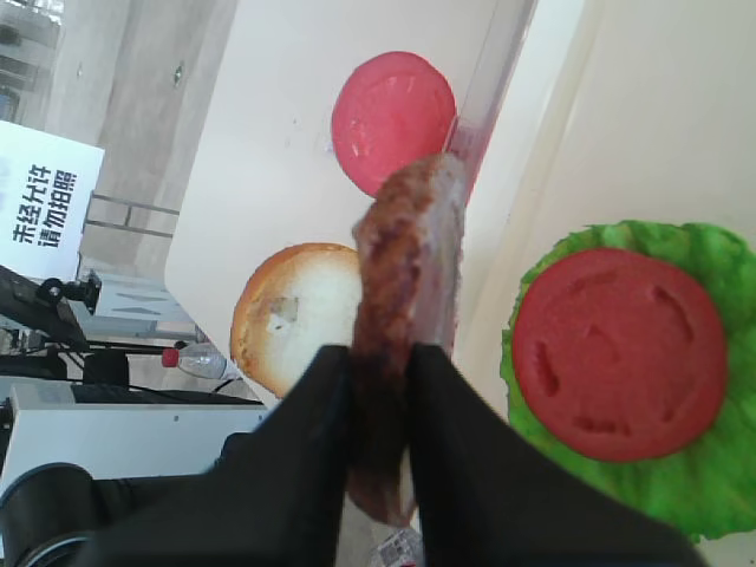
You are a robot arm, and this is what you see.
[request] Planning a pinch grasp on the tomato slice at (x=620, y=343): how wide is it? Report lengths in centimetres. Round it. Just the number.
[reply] 8
